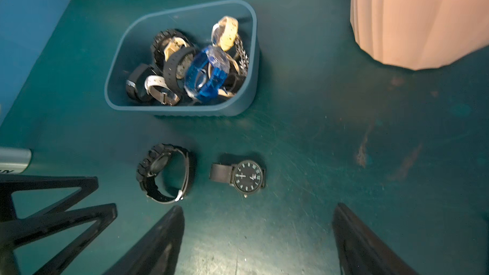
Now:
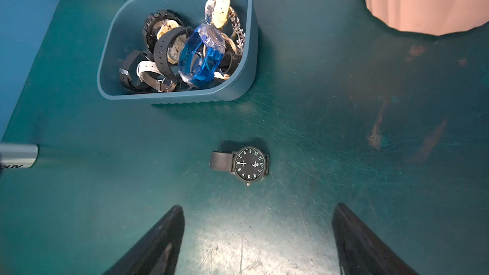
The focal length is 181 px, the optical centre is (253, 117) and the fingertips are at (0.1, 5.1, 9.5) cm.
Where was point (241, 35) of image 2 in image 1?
[244, 56]
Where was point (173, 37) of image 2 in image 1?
[183, 56]
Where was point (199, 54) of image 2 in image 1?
[204, 72]
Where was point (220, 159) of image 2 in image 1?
[220, 170]
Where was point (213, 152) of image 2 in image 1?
[213, 164]
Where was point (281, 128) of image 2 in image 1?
[277, 144]
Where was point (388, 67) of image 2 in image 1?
[373, 94]
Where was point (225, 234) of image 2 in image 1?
[221, 244]
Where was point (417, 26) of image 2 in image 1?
[397, 61]
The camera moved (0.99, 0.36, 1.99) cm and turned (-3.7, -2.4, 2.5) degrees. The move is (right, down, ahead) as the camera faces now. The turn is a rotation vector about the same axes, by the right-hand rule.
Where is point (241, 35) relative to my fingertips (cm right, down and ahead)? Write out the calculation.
In image 1: (244, 56)
Lens distortion: small
With the camera's turn undone = (244, 56) rotated by (3.7, 2.4, -2.5) degrees = (248, 43)
Parallax in y = 43 - 35 = 8 px, too small to triangulate
Estimated depth: about 26.0 cm
Right of the camera: about -1.6 cm
Down from the camera: about -11.0 cm
From the fingertips = (right, down, depth) - fingertips = (-1.6, -11.0, 26.0) - (0.1, 5.1, 9.5) = (-1.7, -16.1, 16.5) cm
Is that point where the fingertips would close? no
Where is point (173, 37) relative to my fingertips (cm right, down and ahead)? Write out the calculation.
In image 1: (183, 56)
Lens distortion: small
With the camera's turn undone = (183, 56) rotated by (3.7, 2.4, -2.5) degrees = (187, 47)
Parallax in x = 187 - 173 = 14 px
Pixels from centre = 187 - 253 = -66 px
Depth = (focal length * move right - pixels from centre * move ahead) / parallax = (181 * 0.99 - (-66) * 1.99) / 14 = (179.19 - (-131.34)) / 14 = 310.53 / 14 = 22.2 cm
Right of the camera: about -9.7 cm
Down from the camera: about -9.1 cm
From the fingertips = (right, down, depth) - fingertips = (-9.7, -9.1, 22.2) - (0.1, 5.1, 9.5) = (-9.8, -14.2, 12.7) cm
Is that point where the fingertips would close? no
